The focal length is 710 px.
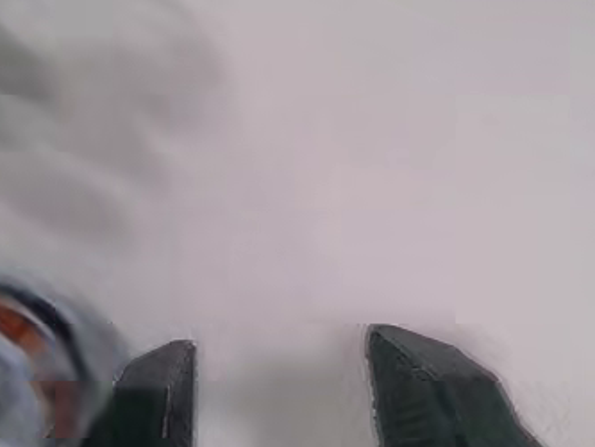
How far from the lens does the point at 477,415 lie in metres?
0.073

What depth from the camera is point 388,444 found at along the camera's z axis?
0.089m

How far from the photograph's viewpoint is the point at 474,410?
0.242 feet

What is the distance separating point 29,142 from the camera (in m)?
0.293

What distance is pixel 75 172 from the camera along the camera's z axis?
0.943 ft
